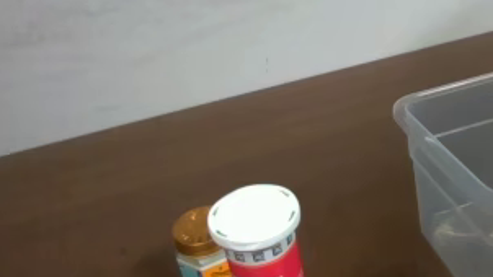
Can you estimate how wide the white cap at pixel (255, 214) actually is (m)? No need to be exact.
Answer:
0.03 m
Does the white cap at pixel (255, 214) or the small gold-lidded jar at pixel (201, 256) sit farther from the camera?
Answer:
the small gold-lidded jar
